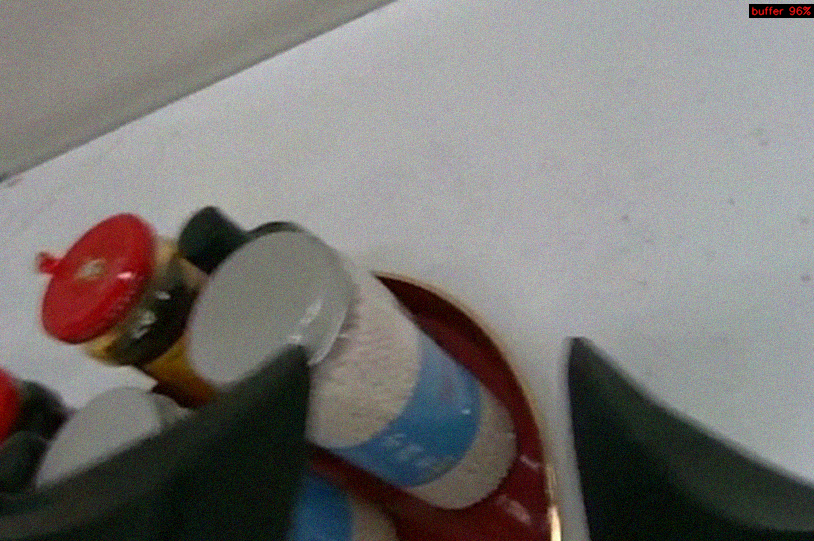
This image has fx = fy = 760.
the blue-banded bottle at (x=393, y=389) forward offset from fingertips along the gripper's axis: 2.3 inches
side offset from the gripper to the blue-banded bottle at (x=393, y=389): left 0.8 inches
